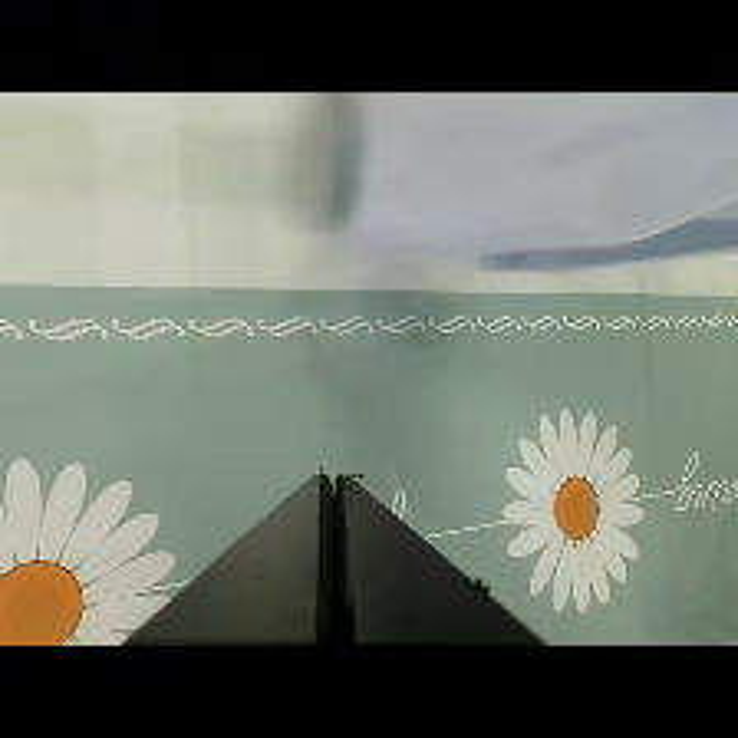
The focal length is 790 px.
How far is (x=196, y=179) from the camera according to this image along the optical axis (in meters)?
0.367

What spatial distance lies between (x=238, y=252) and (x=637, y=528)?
310 mm

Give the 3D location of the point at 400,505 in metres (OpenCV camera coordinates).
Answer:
(0.029, 0.064, 0.411)

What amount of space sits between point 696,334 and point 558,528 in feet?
0.617

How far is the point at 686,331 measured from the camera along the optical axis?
545 mm

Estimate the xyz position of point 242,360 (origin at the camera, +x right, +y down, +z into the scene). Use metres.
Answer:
(-0.048, -0.010, 0.372)

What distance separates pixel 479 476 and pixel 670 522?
0.543ft

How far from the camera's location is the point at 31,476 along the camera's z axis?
31.9cm

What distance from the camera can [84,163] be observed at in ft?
1.120

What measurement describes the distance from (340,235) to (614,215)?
0.212 meters

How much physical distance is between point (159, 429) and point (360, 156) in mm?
179

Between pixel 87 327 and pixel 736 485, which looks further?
pixel 736 485

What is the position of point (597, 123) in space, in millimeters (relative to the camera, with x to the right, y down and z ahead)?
(165, -168, 515)

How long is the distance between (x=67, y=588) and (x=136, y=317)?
0.384 ft

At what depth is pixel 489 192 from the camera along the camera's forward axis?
0.461 m

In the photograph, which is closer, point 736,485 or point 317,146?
point 317,146

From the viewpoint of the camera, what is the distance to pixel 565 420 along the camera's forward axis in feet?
1.568

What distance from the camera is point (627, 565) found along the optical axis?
49.6 centimetres

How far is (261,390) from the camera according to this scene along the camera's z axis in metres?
0.376

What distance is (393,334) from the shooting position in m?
0.418

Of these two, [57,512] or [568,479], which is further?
[568,479]
